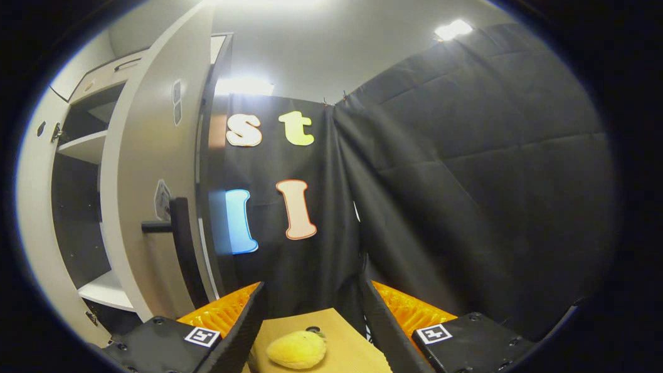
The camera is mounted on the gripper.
Operator: Could you estimate how far the yellow plush toy at <296, 350> is from the camera? Use inches. Round it.
Robot: The camera is 14 inches from the yellow plush toy at <296, 350>.
Operator: What's the distance from my viewpoint to the spot at <411, 220>? Use inches. Round it.
Robot: Somewhere near 30 inches.
Operator: Check: the spot at <343, 126> nearer than 100 inches to camera?
Robot: Yes
Operator: What's the depth of the spot at <252, 177> in this frame? Use inches. Round it.
Robot: 32 inches from the camera.
Operator: Please report the distance between the lens and the spot at <314, 135>. Use inches. Round it.
Robot: That's 44 inches.
